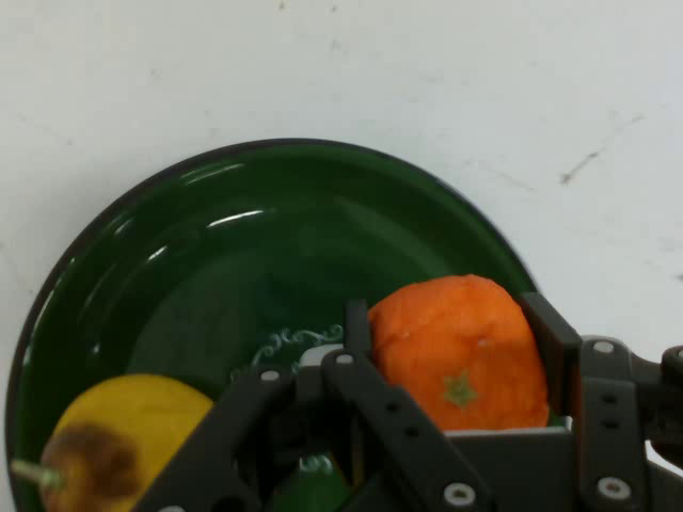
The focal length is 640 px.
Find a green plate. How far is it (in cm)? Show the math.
Pixel: (224, 267)
Endpoints: (19, 341), (454, 192)
Size in the image = √((454 - 19)² + (341 - 192)²) = 460 px
Actual size ≈ 19.3 cm
Depth = focal length · actual size / size in the image = 640 · 19.3 / 460 = 26.9 cm
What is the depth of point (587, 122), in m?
0.316
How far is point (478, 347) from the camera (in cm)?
16.7
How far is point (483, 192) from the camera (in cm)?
31.0
